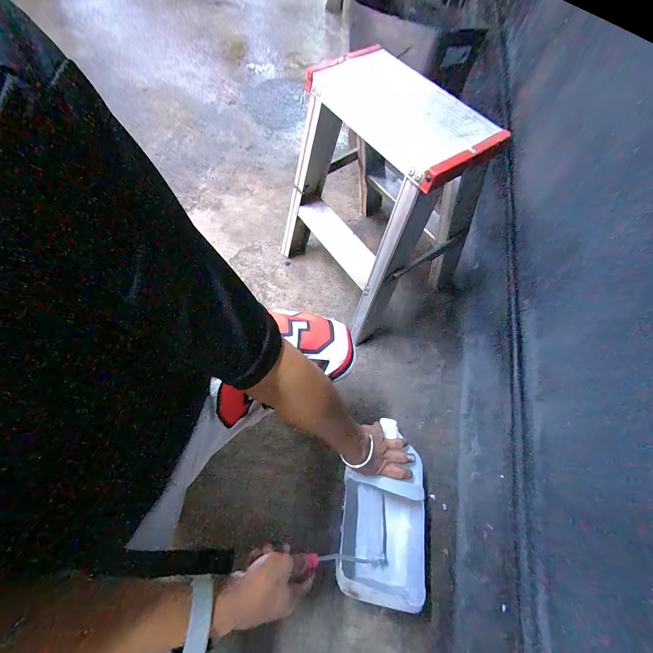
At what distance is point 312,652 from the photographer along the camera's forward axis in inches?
19.82

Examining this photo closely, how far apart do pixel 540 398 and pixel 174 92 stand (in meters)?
1.724

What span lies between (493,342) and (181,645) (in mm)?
726

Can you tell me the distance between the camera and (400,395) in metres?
0.716

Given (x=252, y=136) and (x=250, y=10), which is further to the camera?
(x=250, y=10)

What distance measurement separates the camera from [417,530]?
21.52 inches

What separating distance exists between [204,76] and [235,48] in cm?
27.2

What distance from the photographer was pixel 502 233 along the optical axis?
0.613 m

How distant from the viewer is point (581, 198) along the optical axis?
0.511 metres

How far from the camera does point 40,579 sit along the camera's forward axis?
0.262 m

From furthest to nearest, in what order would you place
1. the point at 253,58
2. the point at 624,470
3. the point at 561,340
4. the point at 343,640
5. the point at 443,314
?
the point at 253,58 > the point at 443,314 > the point at 561,340 > the point at 343,640 > the point at 624,470

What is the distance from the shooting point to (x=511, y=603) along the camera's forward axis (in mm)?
467

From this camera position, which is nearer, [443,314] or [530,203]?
[530,203]

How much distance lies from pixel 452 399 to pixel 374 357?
21.4 centimetres

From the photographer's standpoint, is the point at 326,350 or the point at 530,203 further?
the point at 530,203

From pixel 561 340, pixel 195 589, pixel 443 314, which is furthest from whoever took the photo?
pixel 443 314

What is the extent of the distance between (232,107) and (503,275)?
1.237m

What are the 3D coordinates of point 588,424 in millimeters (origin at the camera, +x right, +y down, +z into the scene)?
(479, 179, 515)

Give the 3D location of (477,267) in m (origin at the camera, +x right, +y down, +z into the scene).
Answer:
(0.368, -0.144, 0.686)

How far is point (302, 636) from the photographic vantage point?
20.09 inches

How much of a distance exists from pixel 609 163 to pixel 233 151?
1.134 m

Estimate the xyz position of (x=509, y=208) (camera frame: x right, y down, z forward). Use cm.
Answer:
(36.8, -23.6, 56.7)

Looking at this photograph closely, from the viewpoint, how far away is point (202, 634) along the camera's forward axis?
0.898 feet
